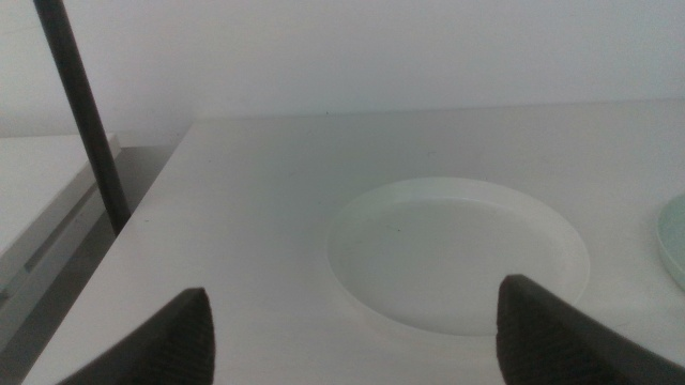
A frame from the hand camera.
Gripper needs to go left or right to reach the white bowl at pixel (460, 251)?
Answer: right
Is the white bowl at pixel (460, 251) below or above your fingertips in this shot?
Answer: above
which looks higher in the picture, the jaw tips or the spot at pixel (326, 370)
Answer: the jaw tips
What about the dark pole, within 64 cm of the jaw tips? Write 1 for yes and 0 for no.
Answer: 1
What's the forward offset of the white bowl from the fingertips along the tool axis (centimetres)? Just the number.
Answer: 23.9
